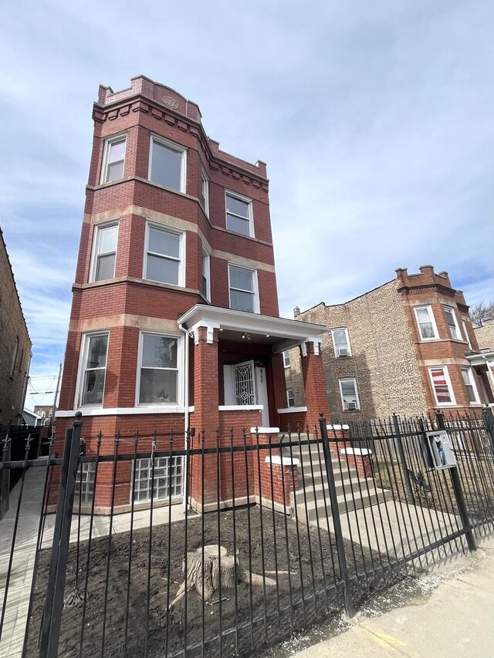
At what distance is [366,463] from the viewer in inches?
274

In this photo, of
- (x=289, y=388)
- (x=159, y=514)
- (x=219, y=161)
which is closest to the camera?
(x=159, y=514)

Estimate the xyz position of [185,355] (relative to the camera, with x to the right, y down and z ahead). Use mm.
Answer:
(-1678, 718, 8180)

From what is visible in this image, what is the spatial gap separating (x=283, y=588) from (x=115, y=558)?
8.08 feet

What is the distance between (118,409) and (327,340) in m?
16.3

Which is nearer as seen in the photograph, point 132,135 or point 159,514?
point 159,514

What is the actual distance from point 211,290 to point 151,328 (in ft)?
9.60

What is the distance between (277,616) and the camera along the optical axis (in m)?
2.76

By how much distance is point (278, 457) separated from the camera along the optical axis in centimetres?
600

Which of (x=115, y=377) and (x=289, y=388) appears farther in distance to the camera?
(x=289, y=388)

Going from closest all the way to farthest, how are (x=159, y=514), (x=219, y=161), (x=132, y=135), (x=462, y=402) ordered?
1. (x=159, y=514)
2. (x=132, y=135)
3. (x=219, y=161)
4. (x=462, y=402)

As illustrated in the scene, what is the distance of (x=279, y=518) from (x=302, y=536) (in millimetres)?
994

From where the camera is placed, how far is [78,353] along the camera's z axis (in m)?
7.70

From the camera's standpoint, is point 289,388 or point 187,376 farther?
point 289,388

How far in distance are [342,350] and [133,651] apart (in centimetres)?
1903

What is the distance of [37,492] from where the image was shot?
8.14 metres

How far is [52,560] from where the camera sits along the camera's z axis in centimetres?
216

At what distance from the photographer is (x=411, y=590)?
337 cm

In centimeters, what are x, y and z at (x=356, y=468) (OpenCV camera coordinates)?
(248, 317, 679)

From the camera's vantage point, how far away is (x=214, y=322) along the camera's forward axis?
24.4 ft

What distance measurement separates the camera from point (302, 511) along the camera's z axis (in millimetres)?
5637

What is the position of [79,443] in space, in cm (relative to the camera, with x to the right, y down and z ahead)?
(-137, 93, 245)

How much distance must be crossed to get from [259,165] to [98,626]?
1484 cm
